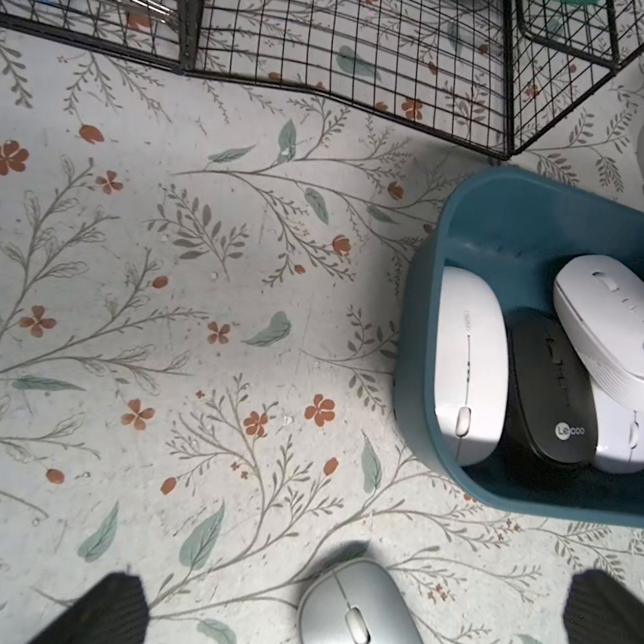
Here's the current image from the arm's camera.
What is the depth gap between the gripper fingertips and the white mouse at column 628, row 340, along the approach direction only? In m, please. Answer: 0.169 meters
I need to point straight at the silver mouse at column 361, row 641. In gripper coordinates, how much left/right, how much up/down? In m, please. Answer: right by 0.006 meters, down by 0.132 meters
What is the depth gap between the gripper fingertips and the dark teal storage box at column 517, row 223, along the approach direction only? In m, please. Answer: 0.212 meters
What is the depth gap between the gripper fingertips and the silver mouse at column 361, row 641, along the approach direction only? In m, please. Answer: 0.069 meters
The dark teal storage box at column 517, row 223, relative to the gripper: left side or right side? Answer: right
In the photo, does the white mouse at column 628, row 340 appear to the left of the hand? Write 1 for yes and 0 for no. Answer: 0
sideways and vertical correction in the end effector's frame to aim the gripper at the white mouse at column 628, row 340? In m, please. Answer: right by 0.162 meters, down by 0.030 meters
